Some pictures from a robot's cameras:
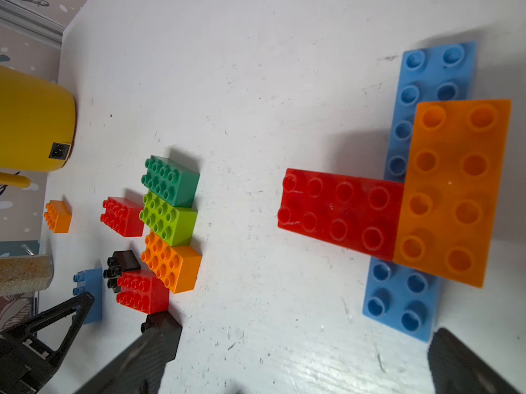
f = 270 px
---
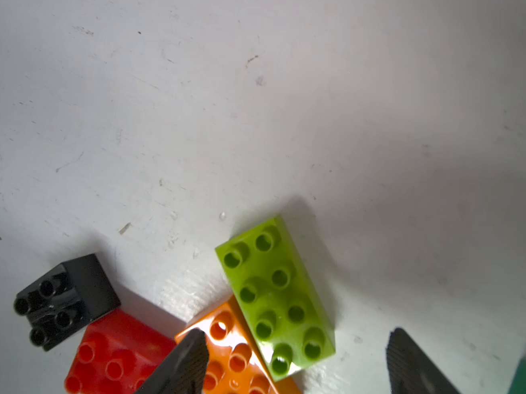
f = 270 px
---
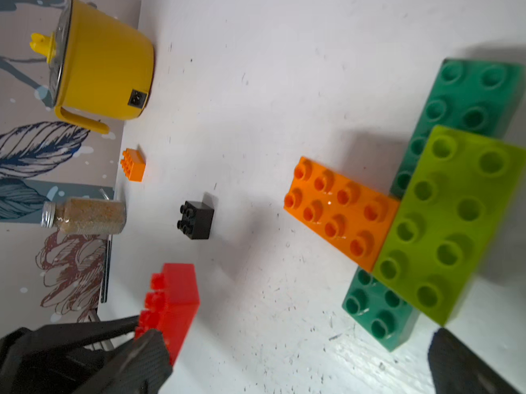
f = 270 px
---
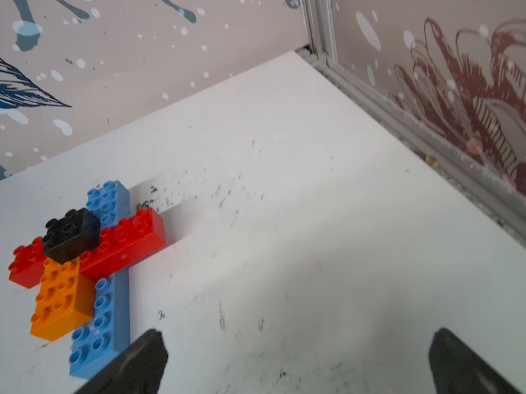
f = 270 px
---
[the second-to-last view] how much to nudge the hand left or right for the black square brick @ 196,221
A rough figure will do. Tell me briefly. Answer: About 105 mm left.
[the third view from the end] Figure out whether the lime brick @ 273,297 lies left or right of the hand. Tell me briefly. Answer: Should be left.
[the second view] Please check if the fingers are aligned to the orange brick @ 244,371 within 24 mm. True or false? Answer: false
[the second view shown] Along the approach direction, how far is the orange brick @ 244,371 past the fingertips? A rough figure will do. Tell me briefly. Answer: 12 mm along the approach axis.
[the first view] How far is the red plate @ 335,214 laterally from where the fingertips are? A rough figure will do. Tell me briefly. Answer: Approximately 18 mm right.
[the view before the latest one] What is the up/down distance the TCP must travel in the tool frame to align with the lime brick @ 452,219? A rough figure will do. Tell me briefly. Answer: Approximately 35 mm up.
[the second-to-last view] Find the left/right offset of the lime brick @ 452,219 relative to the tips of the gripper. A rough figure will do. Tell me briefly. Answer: Around 56 mm right.
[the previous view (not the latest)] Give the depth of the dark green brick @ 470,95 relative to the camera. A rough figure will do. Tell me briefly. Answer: 114 mm from the camera.
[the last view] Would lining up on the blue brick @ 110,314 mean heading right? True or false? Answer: false
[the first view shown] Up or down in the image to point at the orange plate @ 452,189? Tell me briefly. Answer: Up.
